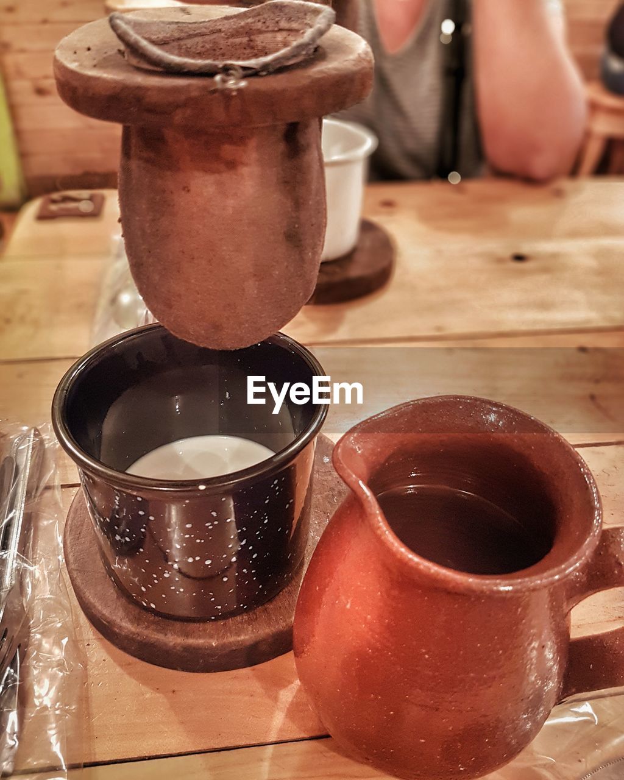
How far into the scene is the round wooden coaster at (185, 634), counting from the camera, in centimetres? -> Its depth is about 40.4 centimetres.
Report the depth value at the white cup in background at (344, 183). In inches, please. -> 21.6 inches or so.
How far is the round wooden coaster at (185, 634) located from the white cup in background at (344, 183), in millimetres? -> Best guess: 250 millimetres.
